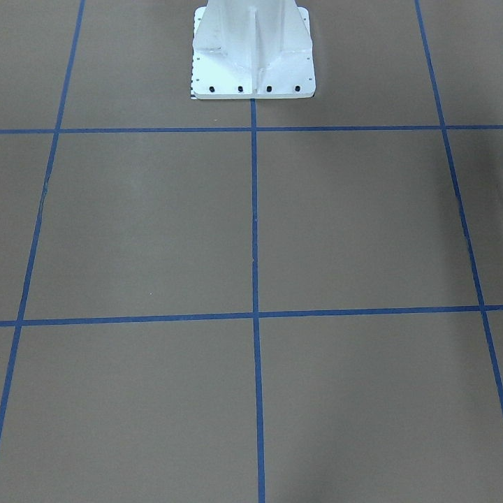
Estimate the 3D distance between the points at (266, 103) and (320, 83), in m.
0.129
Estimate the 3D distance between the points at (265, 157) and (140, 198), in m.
0.257
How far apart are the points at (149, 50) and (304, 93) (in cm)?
36.1
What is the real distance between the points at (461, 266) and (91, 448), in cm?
69.3
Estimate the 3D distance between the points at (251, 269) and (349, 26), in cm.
65.6
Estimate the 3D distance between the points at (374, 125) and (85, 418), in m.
0.770
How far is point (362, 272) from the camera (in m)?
0.878
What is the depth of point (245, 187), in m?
0.933
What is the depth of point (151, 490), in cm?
71.6
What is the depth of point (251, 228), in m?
0.898
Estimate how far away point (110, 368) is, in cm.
78.4
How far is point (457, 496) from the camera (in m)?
0.730
